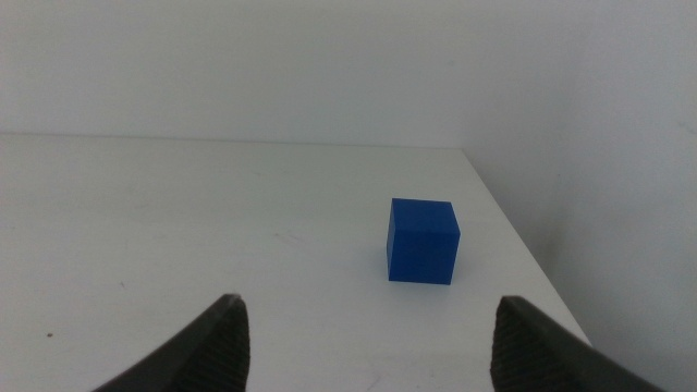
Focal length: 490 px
(1) For a two-finger grasp, how wide is the blue cube at (422, 240)? [metres]
Solution: 0.053 m
(2) From this vantage point, how far off is the blue cube at (422, 240)? [metres]
Solution: 0.369 m
